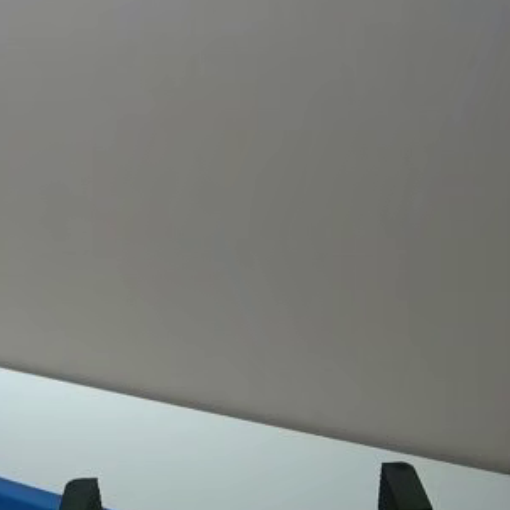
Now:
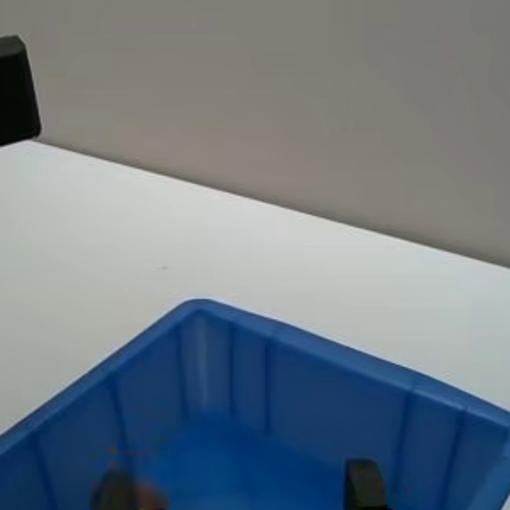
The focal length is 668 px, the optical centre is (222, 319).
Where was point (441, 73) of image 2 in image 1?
[130, 270]
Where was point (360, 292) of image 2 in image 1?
[82, 442]
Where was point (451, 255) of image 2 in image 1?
[158, 405]
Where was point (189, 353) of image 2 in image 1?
out of view
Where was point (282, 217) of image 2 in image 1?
[26, 383]
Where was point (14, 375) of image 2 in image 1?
out of view
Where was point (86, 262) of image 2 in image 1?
out of view
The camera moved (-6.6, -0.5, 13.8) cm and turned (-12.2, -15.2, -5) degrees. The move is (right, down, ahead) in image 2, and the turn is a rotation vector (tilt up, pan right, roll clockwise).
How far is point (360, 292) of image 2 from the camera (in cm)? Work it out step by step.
In image 1: (82, 442)
Lens distortion: small
Without the rotation = (82, 442) rotated by (12.2, 15.2, 5) degrees = (259, 292)
Disparity in x = 259 - 360 = -101 px
Pixels from centre = 259 - 222 = 37 px
Depth = (focal length * move right - pixels from centre * move ahead) / disparity = (668 * (-6.6) - 37 * 13.8) / (-101) = (-4408.8 - 510.6) / (-101) = -4919.4 / (-101) = 48.7 cm
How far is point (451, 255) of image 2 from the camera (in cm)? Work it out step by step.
In image 1: (158, 405)
Lens distortion: small
Without the rotation = (158, 405) rotated by (12.2, 15.2, 5) degrees = (336, 264)
Disparity in x = 336 - 451 = -115 px
Pixels from centre = 336 - 222 = 114 px
Depth = (focal length * move right - pixels from centre * move ahead) / disparity = (668 * (-6.6) - 114 * 13.8) / (-115) = (-4408.8 - 1573.2) / (-115) = -5982 / (-115) = 52.0 cm
